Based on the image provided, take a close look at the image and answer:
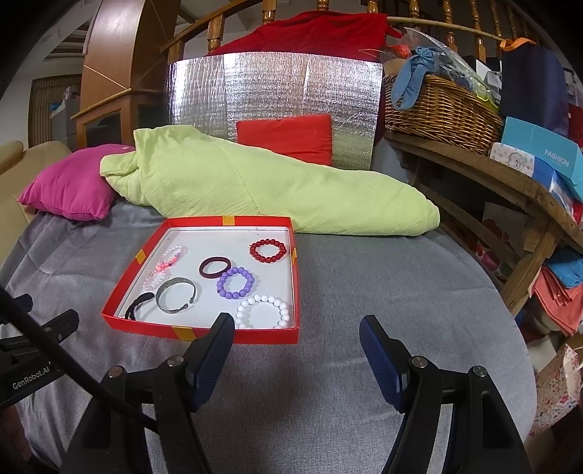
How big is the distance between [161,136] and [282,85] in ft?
1.998

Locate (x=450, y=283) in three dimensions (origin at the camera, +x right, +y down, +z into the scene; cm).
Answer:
(29.3, 5.0, 34.8)

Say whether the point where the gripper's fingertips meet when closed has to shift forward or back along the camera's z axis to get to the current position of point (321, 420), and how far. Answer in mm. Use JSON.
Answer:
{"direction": "forward", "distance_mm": 39}

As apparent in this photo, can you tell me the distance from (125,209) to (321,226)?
52.3cm

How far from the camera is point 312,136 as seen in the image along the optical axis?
835 mm

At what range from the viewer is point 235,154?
44.1cm

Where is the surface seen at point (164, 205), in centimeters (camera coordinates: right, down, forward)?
(-29.1, -11.4, 43.0)

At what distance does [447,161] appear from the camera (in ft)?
1.640

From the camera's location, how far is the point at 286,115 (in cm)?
85.2

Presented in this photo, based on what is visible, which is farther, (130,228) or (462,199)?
(462,199)

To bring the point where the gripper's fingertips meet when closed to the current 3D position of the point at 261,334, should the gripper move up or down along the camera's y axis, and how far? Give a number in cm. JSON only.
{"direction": "down", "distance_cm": 4.6}

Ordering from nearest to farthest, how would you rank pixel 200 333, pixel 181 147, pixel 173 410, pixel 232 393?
pixel 173 410, pixel 232 393, pixel 200 333, pixel 181 147

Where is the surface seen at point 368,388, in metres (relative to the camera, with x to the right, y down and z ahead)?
(0.077, 0.137, 0.197)

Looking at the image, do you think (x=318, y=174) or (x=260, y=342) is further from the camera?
(x=318, y=174)

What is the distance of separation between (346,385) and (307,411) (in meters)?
0.050

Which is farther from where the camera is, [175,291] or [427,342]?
[175,291]

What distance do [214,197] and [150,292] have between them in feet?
0.774

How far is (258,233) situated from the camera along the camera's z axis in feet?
1.420

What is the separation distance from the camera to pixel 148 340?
0.220m

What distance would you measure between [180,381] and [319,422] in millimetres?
163

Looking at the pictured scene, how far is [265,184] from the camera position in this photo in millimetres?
439

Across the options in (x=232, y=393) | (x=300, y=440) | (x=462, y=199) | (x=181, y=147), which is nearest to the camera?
(x=300, y=440)

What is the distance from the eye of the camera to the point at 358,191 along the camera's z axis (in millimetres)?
445

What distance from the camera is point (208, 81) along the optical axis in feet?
2.384

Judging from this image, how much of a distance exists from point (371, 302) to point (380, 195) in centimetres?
24.8

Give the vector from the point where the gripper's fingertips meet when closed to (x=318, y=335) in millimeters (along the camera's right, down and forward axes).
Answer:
(26, 56, 126)

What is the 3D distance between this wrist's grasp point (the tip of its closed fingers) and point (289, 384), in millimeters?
116
